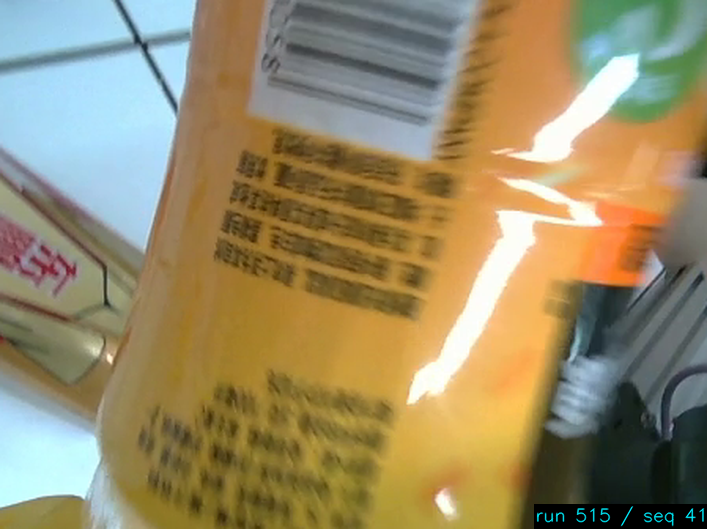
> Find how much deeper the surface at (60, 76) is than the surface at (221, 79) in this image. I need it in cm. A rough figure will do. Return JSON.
{"value_cm": 24}
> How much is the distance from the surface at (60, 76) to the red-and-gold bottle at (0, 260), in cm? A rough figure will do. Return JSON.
{"value_cm": 13}
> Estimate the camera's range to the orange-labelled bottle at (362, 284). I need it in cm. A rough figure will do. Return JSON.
{"value_cm": 6}
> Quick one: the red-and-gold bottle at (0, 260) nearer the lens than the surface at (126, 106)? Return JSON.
{"value": true}
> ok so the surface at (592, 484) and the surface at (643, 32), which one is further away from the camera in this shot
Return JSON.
{"value": "surface at (592, 484)"}
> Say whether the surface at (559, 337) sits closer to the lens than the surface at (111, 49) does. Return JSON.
{"value": true}
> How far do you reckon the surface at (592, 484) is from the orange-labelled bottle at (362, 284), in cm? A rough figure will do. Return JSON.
{"value_cm": 40}
